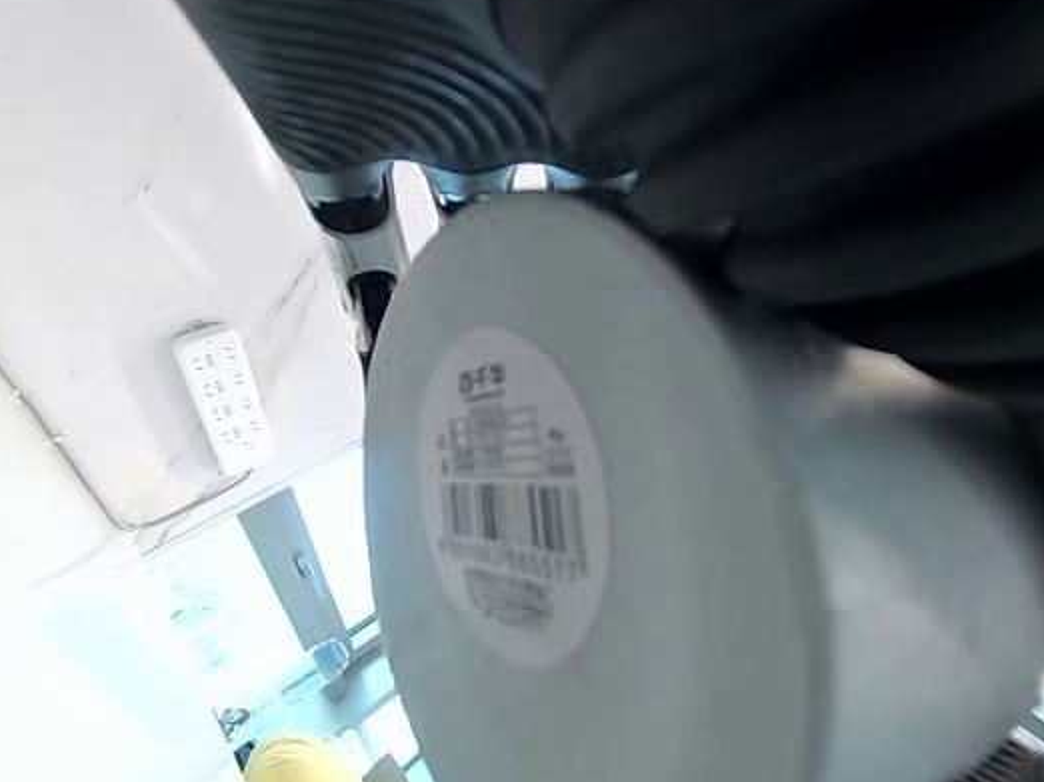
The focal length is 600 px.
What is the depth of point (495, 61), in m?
0.074
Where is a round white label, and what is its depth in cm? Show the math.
Position in the image: (509, 461)
Edges: (502, 330), (526, 664)
Apparent size = √((526 − 502)² + (664 − 330)²) = 335 px
Actual size ≈ 4.2 cm
Depth = focal length × actual size / apparent size = 600 × 4.2 / 335 = 7.5 cm
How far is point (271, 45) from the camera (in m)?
0.073
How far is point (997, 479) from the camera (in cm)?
6.5
